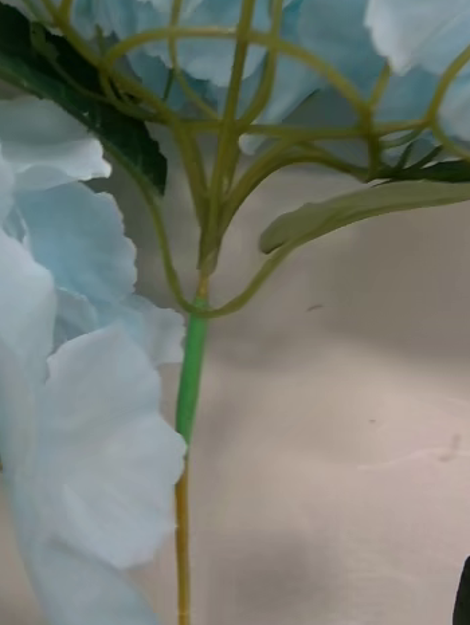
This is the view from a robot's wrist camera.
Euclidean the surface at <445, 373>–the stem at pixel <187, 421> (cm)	6.7
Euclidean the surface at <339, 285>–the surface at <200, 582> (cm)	8.4
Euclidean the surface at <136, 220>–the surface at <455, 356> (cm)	8.9
